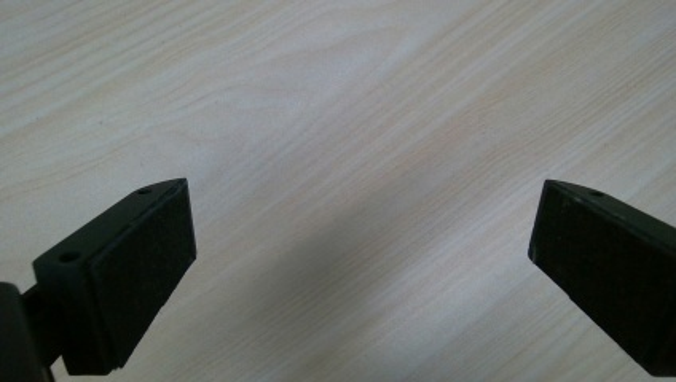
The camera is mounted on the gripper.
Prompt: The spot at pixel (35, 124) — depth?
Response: ~6.1 inches

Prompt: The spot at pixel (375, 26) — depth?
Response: ~6.9 inches

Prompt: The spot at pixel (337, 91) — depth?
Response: ~6.6 inches

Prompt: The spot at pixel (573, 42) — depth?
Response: ~7.1 inches

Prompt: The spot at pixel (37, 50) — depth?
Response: ~6.3 inches

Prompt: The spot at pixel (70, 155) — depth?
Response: ~6.0 inches

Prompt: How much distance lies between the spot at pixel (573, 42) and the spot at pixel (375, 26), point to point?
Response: ~4.2 inches

